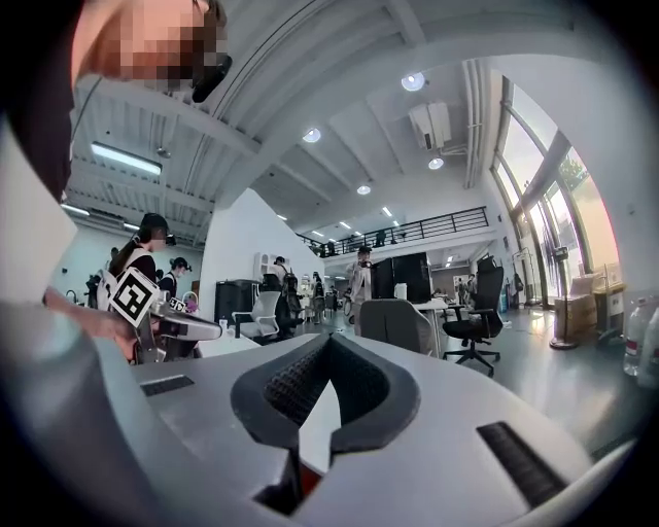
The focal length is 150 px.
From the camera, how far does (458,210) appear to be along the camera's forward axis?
4.82 m

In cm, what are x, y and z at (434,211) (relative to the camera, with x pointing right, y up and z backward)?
(418.3, 183.7, -541.6)

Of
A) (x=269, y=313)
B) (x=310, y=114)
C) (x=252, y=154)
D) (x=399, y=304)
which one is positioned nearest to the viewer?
(x=399, y=304)

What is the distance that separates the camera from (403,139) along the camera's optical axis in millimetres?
4288

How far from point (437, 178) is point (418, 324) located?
6.99 meters

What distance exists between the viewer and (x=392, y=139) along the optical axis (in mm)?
4354

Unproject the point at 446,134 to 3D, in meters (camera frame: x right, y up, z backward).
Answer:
(3.504, 3.706, -3.245)

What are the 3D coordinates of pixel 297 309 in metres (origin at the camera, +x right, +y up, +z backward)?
(-0.563, -0.891, -2.526)

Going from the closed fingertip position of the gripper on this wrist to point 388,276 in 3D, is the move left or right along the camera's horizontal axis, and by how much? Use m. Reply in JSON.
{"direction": "right", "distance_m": 0.662}

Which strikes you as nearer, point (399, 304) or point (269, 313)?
point (399, 304)

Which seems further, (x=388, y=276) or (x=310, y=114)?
(x=388, y=276)

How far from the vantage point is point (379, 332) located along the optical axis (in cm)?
90.8

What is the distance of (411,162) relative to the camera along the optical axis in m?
5.19

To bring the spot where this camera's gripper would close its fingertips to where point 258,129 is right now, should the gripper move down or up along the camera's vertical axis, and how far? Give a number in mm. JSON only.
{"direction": "up", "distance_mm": 1511}

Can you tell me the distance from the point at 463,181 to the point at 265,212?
738.1 centimetres

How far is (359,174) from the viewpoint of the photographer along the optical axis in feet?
20.53

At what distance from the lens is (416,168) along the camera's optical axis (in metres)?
5.42

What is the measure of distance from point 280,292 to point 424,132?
17.184ft

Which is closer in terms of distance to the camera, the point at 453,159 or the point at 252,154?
the point at 252,154

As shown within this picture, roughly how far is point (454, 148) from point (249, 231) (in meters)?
6.87

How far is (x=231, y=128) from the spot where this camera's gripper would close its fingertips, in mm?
2226

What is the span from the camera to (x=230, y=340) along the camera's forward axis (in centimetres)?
104.0

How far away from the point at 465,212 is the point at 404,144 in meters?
3.43

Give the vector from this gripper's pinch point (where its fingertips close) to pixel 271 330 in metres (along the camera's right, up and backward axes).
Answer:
(-0.757, -0.909, -1.722)

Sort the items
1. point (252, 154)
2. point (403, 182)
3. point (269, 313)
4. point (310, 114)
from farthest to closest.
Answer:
point (403, 182) > point (269, 313) > point (252, 154) > point (310, 114)

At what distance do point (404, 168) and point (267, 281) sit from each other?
21.758 ft

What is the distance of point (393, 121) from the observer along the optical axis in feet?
12.26
